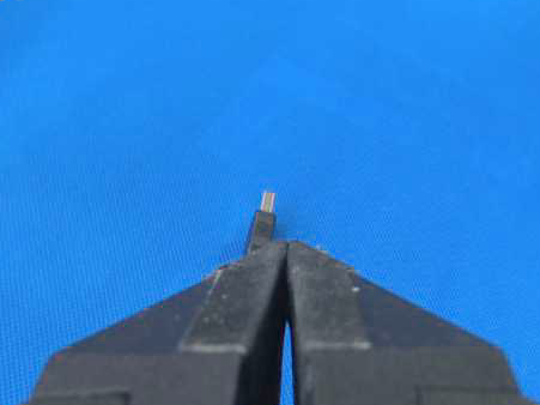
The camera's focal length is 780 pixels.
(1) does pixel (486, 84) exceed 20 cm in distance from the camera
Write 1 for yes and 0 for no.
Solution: 1
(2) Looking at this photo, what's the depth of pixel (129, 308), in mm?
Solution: About 250 mm
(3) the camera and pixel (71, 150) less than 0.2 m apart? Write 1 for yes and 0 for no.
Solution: 0
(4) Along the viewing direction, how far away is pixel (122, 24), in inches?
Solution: About 13.2 in
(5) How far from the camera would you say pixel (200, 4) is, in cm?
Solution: About 35.4 cm
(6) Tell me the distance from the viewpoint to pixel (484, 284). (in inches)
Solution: About 11.3 in
